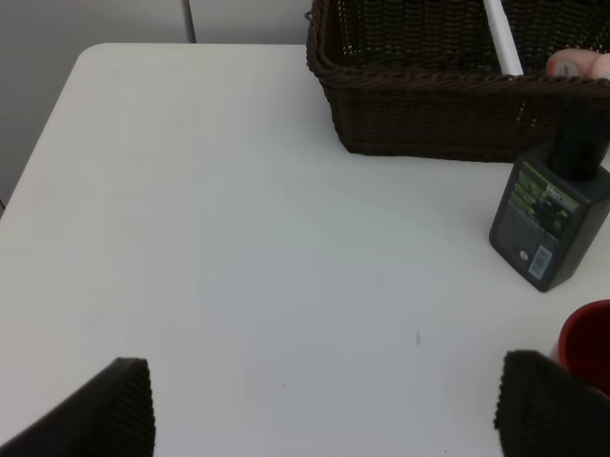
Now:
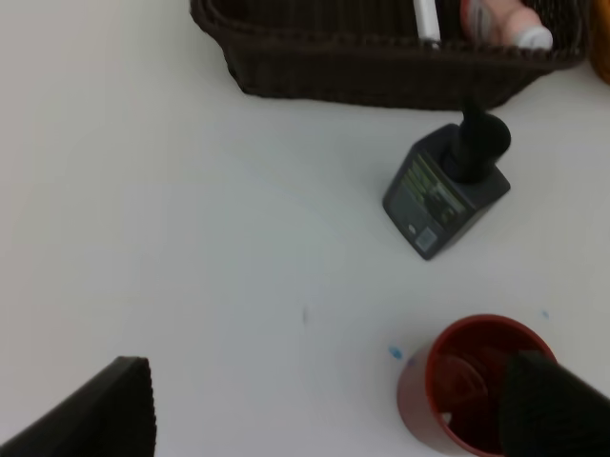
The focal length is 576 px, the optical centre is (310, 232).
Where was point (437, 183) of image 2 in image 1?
[547, 185]
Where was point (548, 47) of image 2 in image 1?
out of view
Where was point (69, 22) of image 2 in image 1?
[198, 105]
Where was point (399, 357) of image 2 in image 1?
hidden
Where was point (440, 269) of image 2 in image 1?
[557, 300]
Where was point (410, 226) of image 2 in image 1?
[521, 252]
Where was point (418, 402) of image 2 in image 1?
hidden
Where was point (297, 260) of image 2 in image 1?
[404, 288]
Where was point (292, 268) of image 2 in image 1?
[398, 295]
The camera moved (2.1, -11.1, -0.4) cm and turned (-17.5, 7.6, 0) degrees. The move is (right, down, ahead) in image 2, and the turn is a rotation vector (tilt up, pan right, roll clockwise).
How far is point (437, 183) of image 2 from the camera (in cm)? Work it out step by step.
Match in image 1: (547, 185)
Lens distortion: small
With the camera's turn undone = (547, 185) rotated by (17.5, -7.6, 0) degrees = (475, 4)
Disparity in y = 4 - 183 = -179 px
Pixels from centre = 4 - 232 = -228 px
Depth = (focal length × move down - pixels from centre × move ahead) / disparity = (576 × (-11.1) - (-228) × (-0.4)) / (-179) = (-6393.6 - 91.2) / (-179) = -6484.8 / (-179) = 36.2 cm
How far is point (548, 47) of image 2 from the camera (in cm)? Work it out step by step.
Match in image 1: out of view, so can't triangulate
Estimated depth ≈ 41.5 cm
